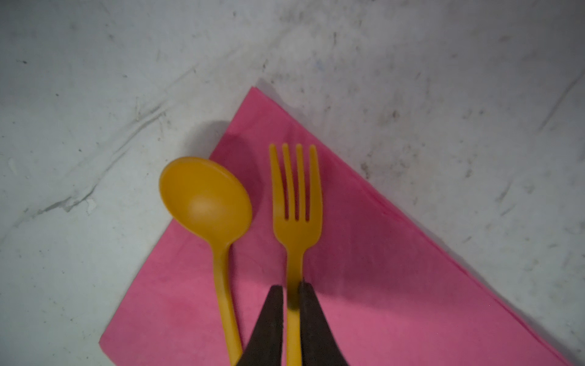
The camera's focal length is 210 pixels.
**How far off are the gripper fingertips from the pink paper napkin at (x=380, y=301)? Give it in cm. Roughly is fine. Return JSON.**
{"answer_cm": 4}

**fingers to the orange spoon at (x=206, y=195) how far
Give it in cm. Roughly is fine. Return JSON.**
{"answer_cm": 6}

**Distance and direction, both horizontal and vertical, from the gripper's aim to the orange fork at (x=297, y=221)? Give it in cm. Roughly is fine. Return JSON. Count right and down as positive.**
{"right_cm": 1, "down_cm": -3}

